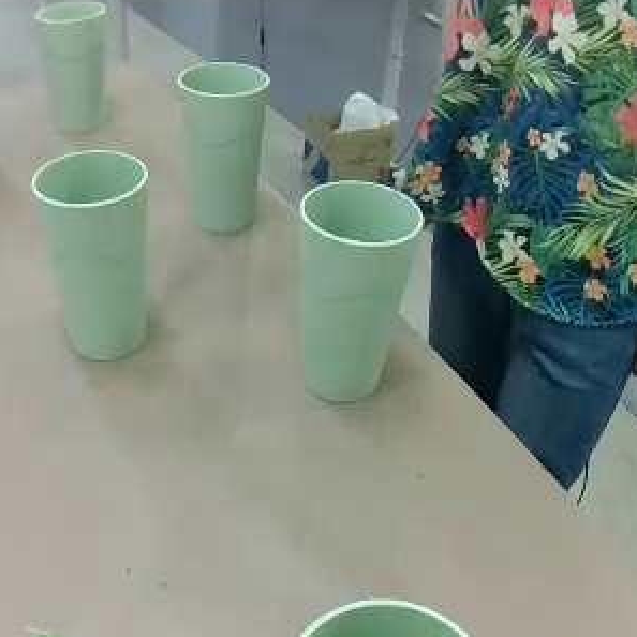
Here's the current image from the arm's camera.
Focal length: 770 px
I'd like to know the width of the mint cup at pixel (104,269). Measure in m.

roughly 0.076 metres

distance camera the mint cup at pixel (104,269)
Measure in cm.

roughly 58.0 centimetres

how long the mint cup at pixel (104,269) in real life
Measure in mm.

roughly 176 millimetres

